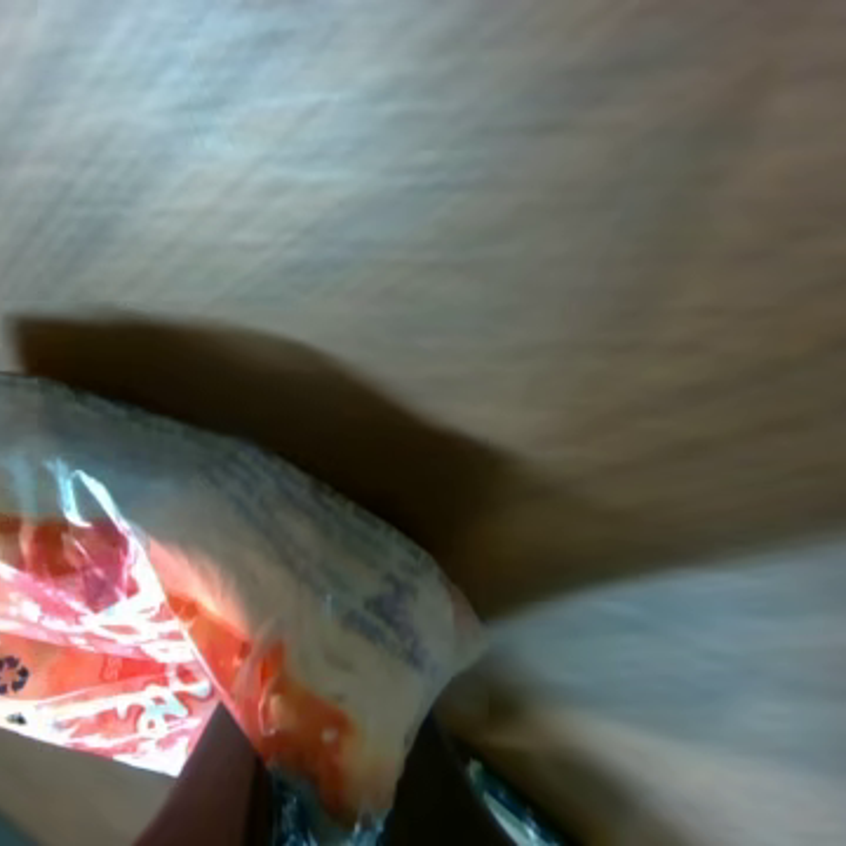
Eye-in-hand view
Do we move right or left to line up with the red-and-white crinkled plastic packet located at (146, 574)?
Left
how about the red-and-white crinkled plastic packet located at (146, 574), up or down from the tool axis in the gripper cam?
Up
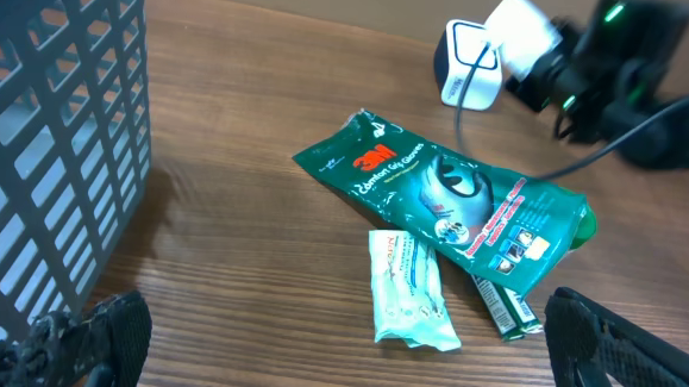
Do we move right or left to line up with the green packet located at (493, 216)?
Right
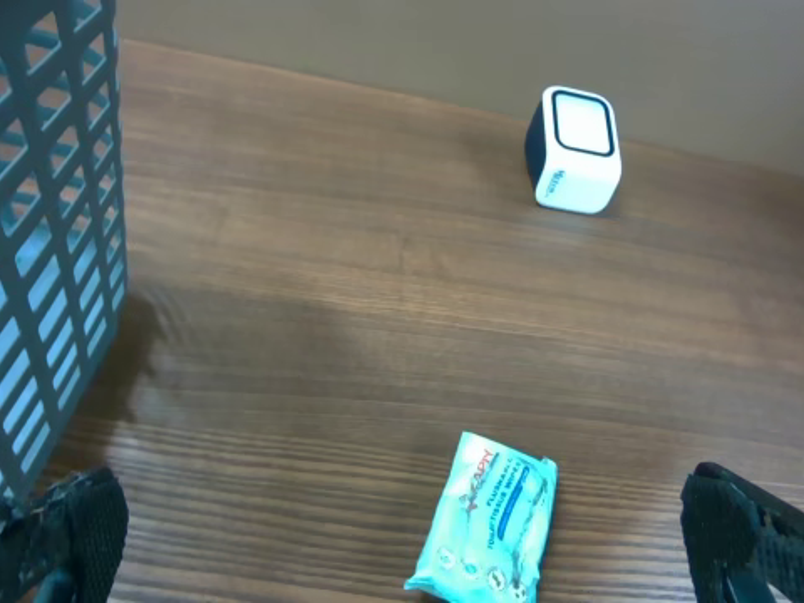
Do we move right or left to line up with the green packet located at (481, 555)?
Right
